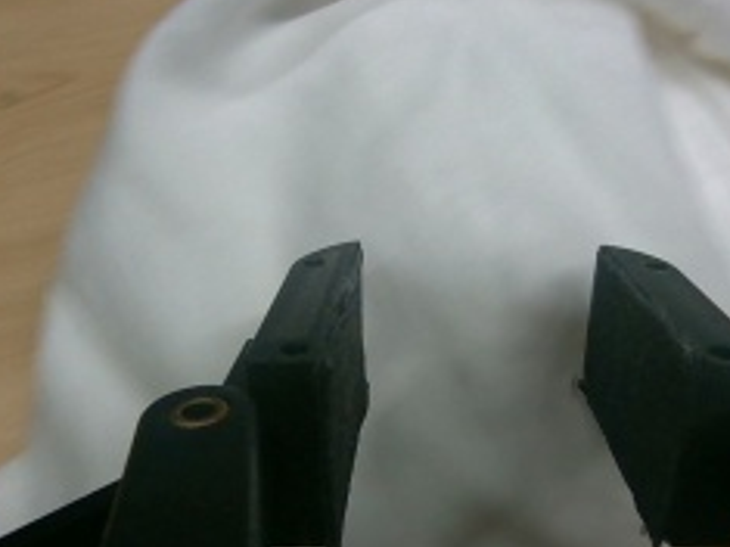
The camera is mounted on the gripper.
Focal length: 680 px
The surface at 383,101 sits 18.4 cm from the camera.
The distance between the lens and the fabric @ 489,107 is 18.1 cm.
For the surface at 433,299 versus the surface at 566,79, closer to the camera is the surface at 433,299.
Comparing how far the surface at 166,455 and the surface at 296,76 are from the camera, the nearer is the surface at 166,455.
